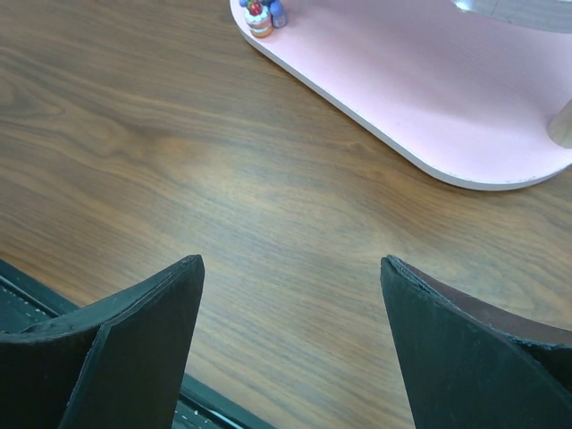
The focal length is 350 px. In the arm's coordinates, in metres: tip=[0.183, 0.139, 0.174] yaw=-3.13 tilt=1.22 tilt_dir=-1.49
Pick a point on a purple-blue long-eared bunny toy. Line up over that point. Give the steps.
Purple-blue long-eared bunny toy: pixel (277, 20)
Going straight down, the gripper lands at: (331, 302)
Offset right in the picture: about -0.037 m
Offset up in the picture: about 0.270 m
Picture right, in the arm's axes = (cos(yaw), sin(yaw)) = (cos(-3.13), sin(-3.13)) = (-1.000, -0.012)
Picture up, in the arm's axes = (-sin(yaw), cos(yaw)) = (0.012, -1.000)
Move = offset right * picture right + offset up * picture up = -0.037 * (-1.000, -0.012) + 0.270 * (0.012, -1.000) = (0.040, -0.270) m
Target = tip + move = (0.183, 0.139) + (0.040, -0.270) = (0.223, -0.131) m
Length of the move = sqrt(0.040^2 + (-0.270)^2) = 0.273 m
Lined up already (within 0.02 m)? 0.273 >= 0.02, so no
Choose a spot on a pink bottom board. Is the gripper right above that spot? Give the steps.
Pink bottom board: pixel (461, 91)
Going straight down, the gripper lands at: (331, 302)
Offset right in the picture: about 0.123 m
Offset up in the picture: about 0.171 m
Picture right, in the arm's axes = (cos(yaw), sin(yaw)) = (cos(-3.13), sin(-3.13)) = (-1.000, -0.012)
Picture up, in the arm's axes = (-sin(yaw), cos(yaw)) = (0.012, -1.000)
Move = offset right * picture right + offset up * picture up = 0.123 * (-1.000, -0.012) + 0.171 * (0.012, -1.000) = (-0.121, -0.172) m
Target = tip + move = (0.183, 0.139) + (-0.121, -0.172) = (0.062, -0.033) m
Length of the move = sqrt((-0.121)^2 + (-0.172)^2) = 0.210 m
Lined up (within 0.02 m)? 0.210 >= 0.02, so no
